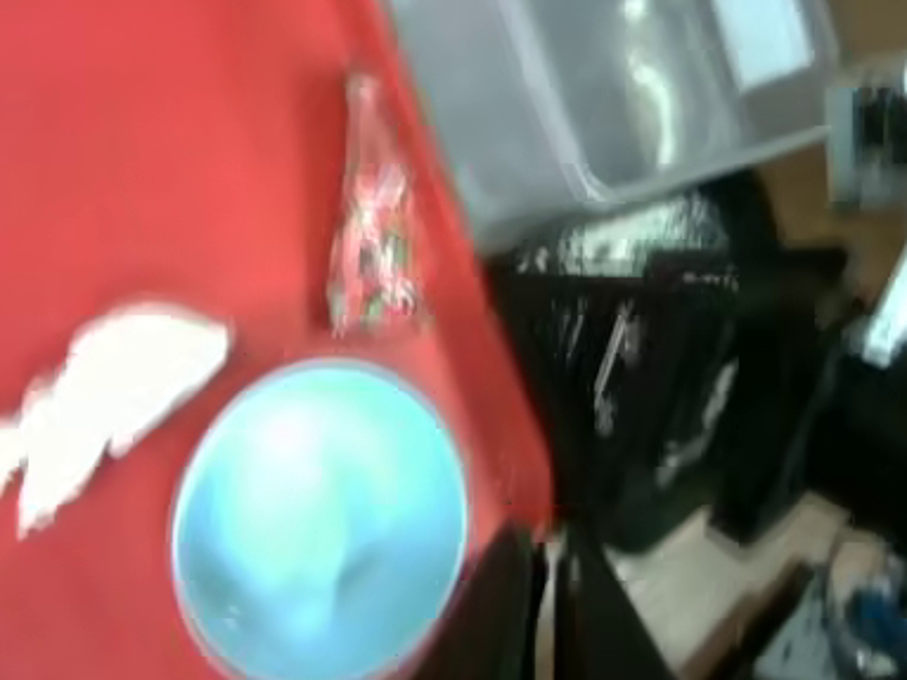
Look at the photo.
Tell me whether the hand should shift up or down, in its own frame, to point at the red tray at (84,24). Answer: Up
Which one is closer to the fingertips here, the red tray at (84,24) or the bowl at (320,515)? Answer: The bowl
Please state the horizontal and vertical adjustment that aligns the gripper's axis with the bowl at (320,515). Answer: Left: 3.9 inches, down: 6.3 inches
